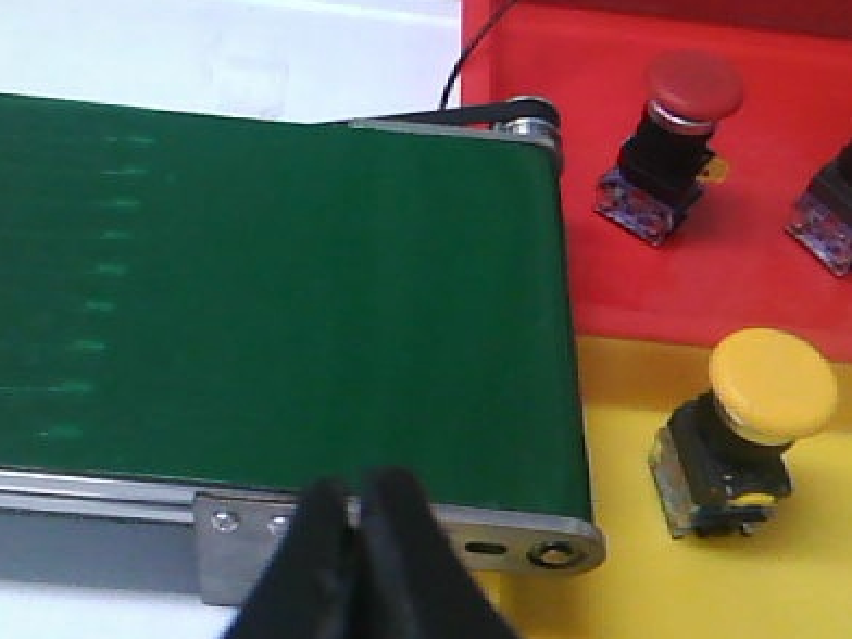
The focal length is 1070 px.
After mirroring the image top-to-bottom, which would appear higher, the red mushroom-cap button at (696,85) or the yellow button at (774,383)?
the yellow button
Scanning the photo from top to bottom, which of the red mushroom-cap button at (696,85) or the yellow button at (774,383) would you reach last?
the yellow button
